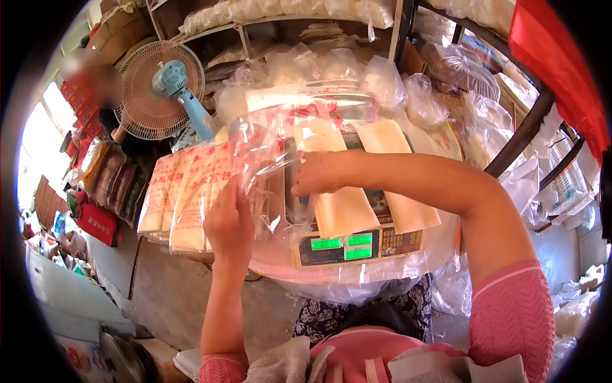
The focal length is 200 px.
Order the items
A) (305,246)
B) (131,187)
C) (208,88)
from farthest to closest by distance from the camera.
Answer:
(131,187)
(208,88)
(305,246)

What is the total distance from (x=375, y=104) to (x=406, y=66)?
576mm

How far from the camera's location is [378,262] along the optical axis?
0.449m

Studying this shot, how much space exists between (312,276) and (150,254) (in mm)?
1296

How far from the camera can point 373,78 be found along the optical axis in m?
0.626

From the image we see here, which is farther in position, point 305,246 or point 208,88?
point 208,88

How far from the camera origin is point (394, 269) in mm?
441

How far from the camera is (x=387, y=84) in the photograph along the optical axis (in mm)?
592

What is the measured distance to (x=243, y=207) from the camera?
25.2 cm

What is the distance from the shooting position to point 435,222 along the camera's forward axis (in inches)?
13.45

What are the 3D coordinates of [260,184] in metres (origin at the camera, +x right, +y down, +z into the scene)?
(-0.136, -0.025, 0.457)

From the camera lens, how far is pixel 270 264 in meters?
0.459

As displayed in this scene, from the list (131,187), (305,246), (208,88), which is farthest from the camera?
(131,187)

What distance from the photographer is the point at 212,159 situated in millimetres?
468

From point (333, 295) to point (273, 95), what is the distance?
0.647 metres

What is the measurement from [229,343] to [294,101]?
0.688 metres

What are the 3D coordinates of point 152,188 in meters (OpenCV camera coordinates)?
(-0.520, -0.019, 0.457)

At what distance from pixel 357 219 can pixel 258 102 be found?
1.663 ft

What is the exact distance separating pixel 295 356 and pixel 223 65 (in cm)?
132.2

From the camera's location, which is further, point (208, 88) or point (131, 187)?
point (131, 187)

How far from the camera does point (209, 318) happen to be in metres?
0.231

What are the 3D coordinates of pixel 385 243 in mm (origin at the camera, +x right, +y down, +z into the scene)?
(156, 111, 421)
